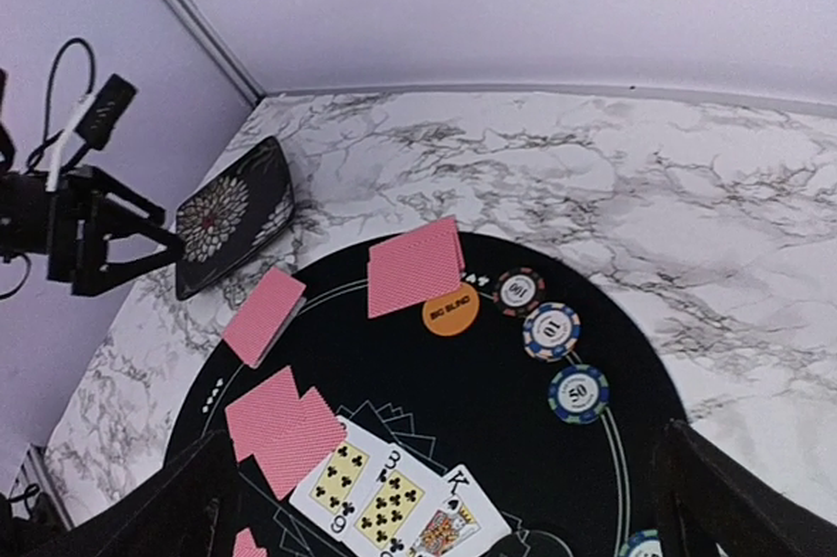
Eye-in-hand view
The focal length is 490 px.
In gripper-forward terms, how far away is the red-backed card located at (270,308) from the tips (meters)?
About 0.31 m
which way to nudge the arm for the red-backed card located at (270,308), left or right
Left
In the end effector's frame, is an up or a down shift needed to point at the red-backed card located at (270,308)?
Down
